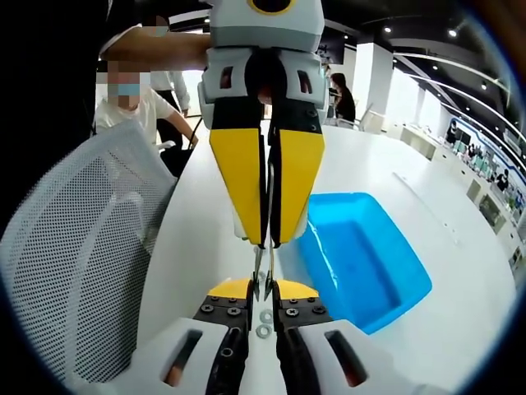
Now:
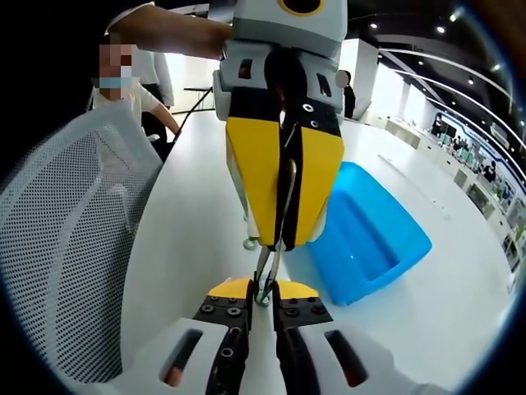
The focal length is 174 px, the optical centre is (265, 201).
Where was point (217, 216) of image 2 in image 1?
[227, 247]
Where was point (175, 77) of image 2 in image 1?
[191, 81]
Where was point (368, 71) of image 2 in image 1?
[383, 76]
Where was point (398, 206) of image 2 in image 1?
[405, 245]
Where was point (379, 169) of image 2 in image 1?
[393, 191]
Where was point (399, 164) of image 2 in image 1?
[412, 182]
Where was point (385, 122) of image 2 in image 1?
[401, 129]
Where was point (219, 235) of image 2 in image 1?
[228, 268]
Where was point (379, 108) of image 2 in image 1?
[394, 114]
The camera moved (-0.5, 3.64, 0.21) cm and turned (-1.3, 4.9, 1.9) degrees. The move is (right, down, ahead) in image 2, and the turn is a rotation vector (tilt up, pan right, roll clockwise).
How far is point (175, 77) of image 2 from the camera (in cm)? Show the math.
Same point in image 1: (191, 81)
Lens distortion: too large to triangulate
Estimated depth: about 293.8 cm
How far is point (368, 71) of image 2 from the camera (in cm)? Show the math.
Same point in image 1: (383, 76)
Lens distortion: too large to triangulate
Estimated depth: about 278.3 cm
